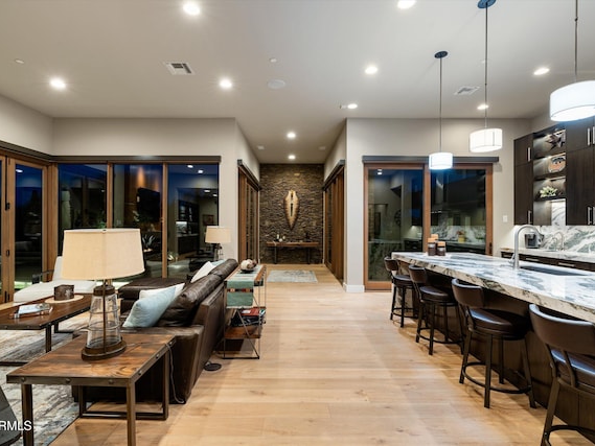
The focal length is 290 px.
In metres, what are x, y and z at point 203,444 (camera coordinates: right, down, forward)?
(-0.59, 1.38, 1.79)

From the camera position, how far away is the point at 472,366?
2822mm

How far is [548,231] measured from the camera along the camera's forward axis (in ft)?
17.6

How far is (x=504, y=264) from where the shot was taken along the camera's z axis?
314 centimetres

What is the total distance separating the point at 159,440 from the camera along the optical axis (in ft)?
5.96

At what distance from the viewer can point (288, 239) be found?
385 inches

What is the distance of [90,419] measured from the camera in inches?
78.3

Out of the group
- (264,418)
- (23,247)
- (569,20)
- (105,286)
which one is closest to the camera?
(105,286)

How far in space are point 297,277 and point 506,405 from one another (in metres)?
5.36

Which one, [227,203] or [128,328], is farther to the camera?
[227,203]

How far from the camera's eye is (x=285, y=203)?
971 centimetres

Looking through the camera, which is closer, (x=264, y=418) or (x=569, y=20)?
(x=264, y=418)

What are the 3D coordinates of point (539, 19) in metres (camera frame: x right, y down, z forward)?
(2.47, -2.09, 3.01)

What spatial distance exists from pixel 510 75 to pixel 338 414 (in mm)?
4855

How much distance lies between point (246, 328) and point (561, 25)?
4.61m

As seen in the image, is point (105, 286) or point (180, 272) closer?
point (105, 286)

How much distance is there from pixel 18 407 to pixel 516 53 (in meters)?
6.10

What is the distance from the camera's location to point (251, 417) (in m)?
2.06

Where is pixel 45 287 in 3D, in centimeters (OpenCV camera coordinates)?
(-347, 89, 389)

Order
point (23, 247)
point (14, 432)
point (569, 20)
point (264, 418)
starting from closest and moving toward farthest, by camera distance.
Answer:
point (14, 432)
point (264, 418)
point (569, 20)
point (23, 247)

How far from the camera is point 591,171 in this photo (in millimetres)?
4294

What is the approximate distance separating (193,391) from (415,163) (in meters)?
5.39

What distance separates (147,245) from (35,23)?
3.82 metres
